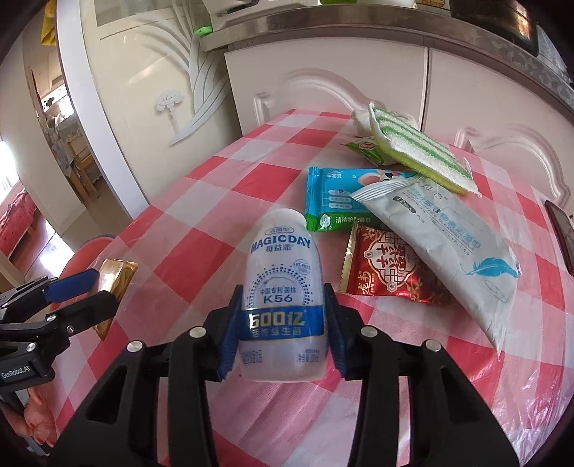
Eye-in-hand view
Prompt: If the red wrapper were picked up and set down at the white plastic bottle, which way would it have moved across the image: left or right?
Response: Left

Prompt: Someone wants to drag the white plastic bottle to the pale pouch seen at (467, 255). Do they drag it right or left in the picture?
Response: Right

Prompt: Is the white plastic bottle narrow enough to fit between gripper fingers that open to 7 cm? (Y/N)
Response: Y

